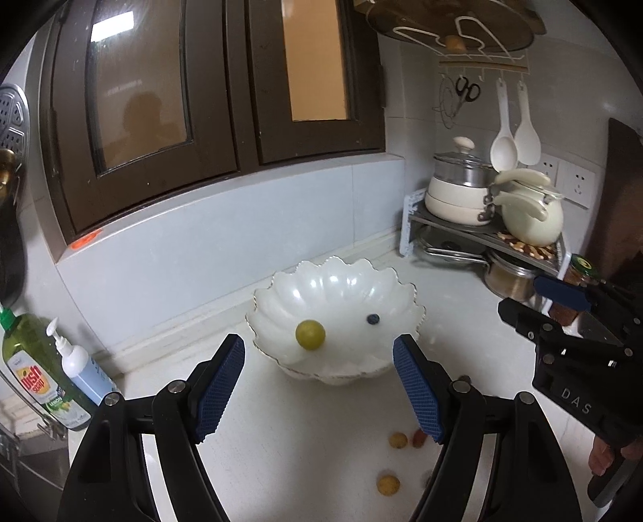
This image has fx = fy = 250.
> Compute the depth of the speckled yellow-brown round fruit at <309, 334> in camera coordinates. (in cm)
approx. 37.4 cm
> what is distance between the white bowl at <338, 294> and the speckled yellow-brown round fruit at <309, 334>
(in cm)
approx. 14.4 cm
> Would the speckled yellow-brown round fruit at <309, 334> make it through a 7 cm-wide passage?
yes
